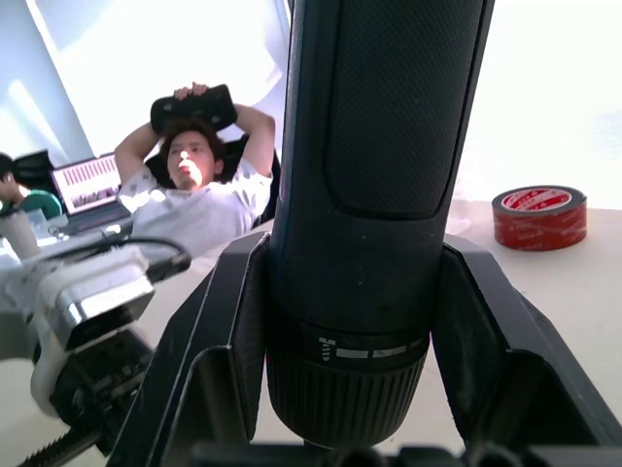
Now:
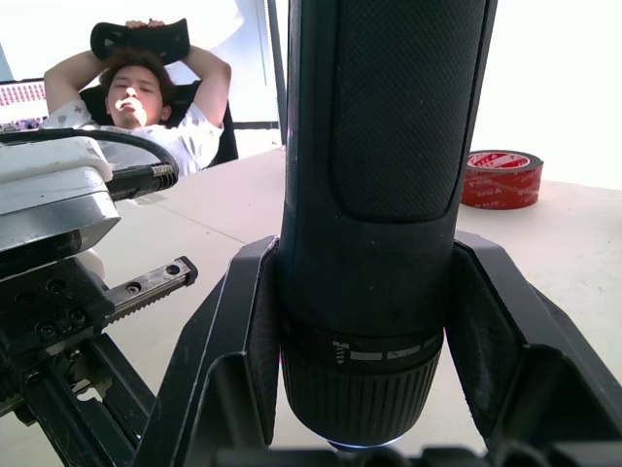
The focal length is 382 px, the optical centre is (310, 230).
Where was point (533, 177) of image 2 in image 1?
[575, 216]
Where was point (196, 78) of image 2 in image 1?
[244, 133]
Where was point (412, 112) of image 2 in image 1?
on the gripper
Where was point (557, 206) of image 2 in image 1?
[608, 240]
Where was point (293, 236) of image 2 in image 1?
on the gripper
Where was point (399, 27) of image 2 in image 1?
on the gripper
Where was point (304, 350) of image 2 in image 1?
on the gripper
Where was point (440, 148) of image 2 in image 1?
on the gripper
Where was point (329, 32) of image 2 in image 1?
on the gripper
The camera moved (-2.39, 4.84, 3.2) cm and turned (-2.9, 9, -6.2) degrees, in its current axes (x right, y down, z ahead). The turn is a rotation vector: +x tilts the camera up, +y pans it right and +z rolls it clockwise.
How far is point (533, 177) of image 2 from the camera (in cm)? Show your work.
Match in image 1: (575, 216)
Lens distortion: small
With the camera's turn undone = (575, 216) rotated by (2.9, -9, 6.2) degrees = (496, 222)
Shift in y = 222 - 177 = 45 px
Pixels from centre = 222 - 230 = -8 px
Depth = (focal length * move down - pixels from centre * move ahead) / shift = (382 * 4.84 - (-8) * 3.2) / 45 = (1848.88 - (-25.6)) / 45 = 1874.48 / 45 = 41.7 cm
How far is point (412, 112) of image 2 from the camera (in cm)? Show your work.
Match in image 1: it moves with the camera, so can't triangulate
Depth by eye ≈ 6.2 cm
